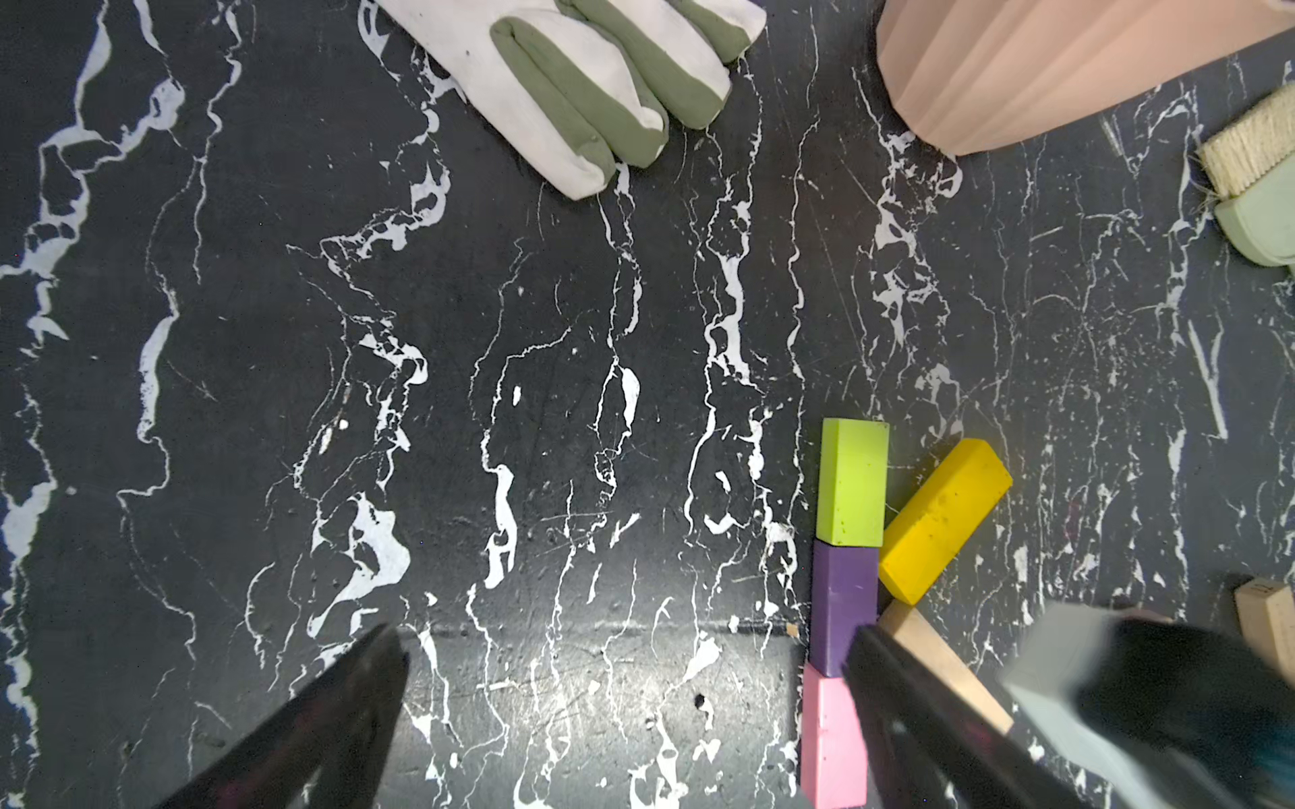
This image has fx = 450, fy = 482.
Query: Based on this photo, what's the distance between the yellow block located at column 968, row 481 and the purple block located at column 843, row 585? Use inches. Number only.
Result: 3.6
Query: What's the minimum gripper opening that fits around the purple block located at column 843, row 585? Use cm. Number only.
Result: 3.3
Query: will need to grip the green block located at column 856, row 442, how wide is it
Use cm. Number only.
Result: 3.4
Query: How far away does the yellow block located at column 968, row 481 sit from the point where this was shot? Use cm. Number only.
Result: 24.7
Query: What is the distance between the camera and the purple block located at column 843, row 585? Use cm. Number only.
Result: 22.9
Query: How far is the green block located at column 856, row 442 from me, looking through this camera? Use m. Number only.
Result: 0.233
